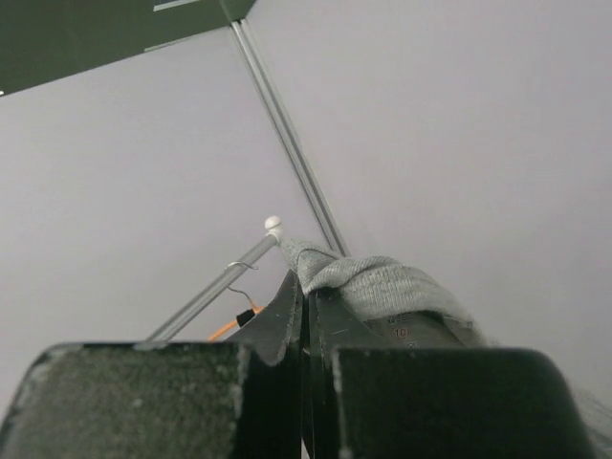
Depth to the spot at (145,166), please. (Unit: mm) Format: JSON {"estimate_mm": 677}
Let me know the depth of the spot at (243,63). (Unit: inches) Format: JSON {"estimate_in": 29.9}
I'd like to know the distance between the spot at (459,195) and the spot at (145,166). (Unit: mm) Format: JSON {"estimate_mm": 537}
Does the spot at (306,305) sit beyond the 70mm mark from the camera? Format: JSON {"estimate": true}
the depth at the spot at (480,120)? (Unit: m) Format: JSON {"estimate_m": 0.461}
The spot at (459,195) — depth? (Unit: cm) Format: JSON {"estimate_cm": 53.8}
